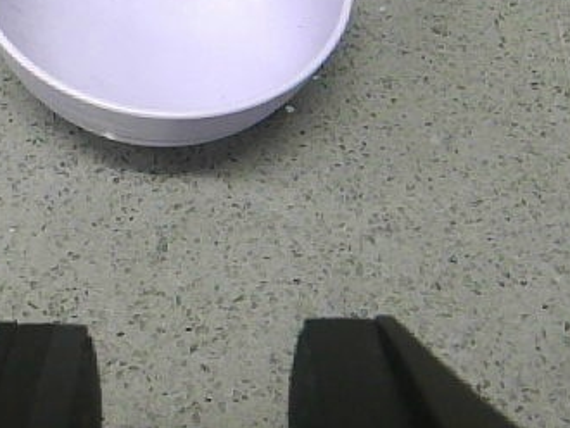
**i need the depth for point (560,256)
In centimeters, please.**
33.2 centimeters

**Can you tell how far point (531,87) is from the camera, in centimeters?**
36.8 centimeters

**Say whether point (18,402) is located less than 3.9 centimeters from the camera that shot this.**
no

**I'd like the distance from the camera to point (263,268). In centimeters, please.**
30.4 centimeters

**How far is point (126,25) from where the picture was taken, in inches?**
12.7 inches

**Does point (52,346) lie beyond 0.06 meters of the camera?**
yes

